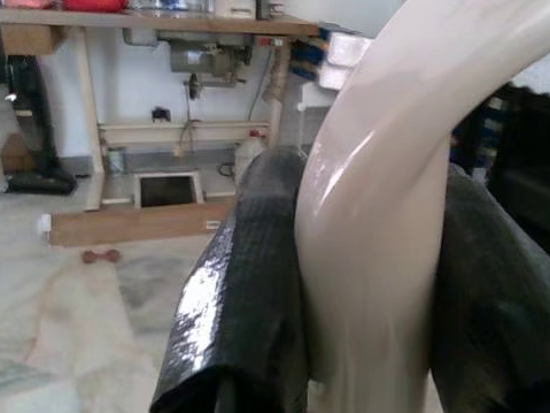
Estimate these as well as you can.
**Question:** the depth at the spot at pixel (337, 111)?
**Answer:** 61 mm

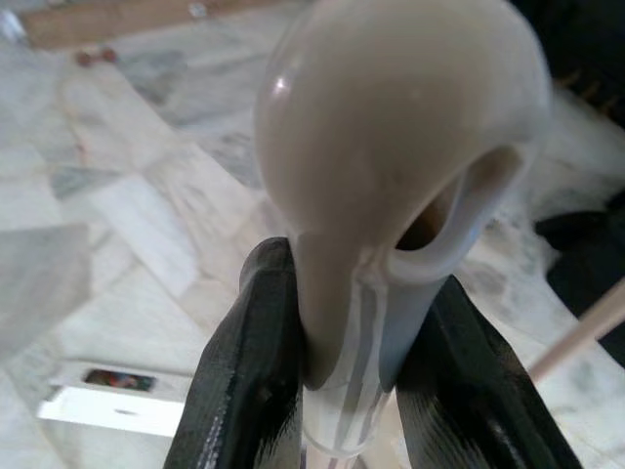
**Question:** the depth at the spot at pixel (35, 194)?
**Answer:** 911 mm

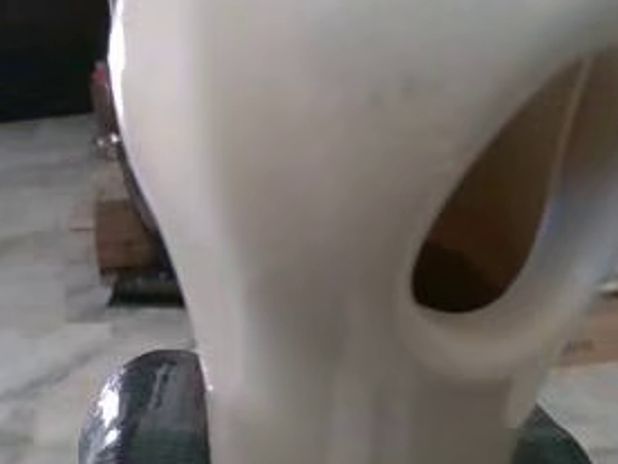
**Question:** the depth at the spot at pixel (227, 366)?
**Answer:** 57 mm

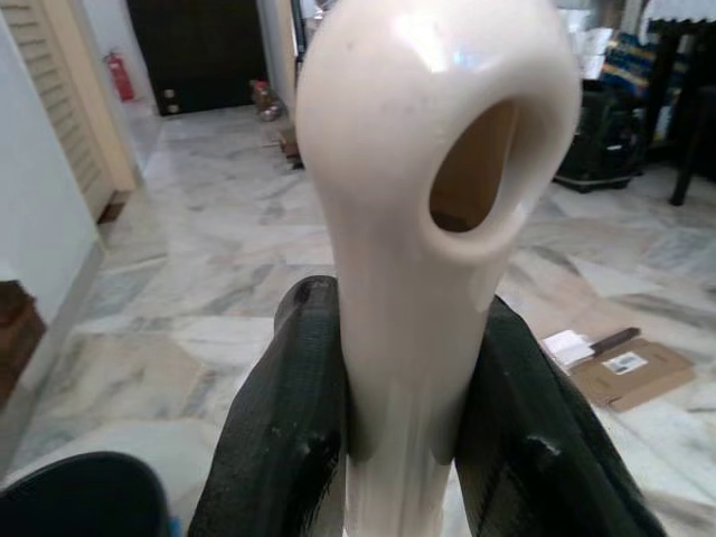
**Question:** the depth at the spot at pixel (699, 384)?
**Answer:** 1010 mm

